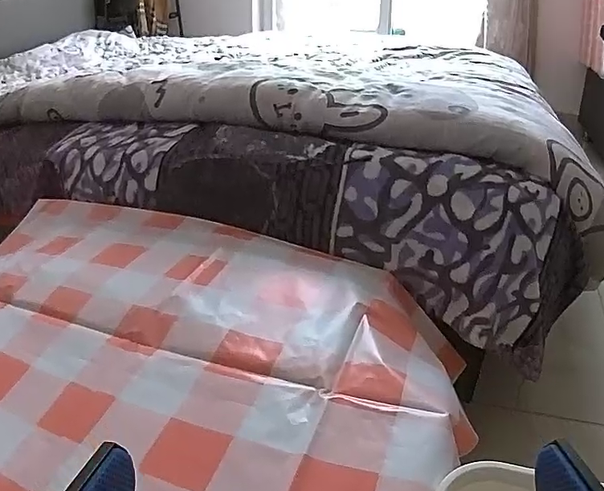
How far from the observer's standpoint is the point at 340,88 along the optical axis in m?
0.732

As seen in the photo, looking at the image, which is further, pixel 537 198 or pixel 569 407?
pixel 569 407

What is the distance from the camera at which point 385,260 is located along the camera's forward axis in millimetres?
612

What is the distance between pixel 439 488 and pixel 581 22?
2.523 m

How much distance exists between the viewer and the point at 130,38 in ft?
6.721

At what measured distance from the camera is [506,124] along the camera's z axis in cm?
61.4

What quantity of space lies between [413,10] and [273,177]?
88.17 inches

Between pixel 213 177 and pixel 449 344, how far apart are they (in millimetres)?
387

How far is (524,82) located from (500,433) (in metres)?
0.850

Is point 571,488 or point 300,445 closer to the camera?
point 571,488

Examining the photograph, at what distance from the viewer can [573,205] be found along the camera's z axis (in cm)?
59.5

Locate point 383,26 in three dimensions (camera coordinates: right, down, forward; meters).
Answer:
(0.423, -1.218, 2.519)

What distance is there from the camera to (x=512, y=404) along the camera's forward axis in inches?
28.14

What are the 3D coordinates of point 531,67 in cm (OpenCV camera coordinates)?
(113.3, -94.2, 221.6)

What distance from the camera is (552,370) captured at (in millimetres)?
780

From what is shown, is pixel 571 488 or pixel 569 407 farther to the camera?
pixel 569 407

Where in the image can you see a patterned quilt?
[297,107]

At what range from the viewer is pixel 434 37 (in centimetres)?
246.9
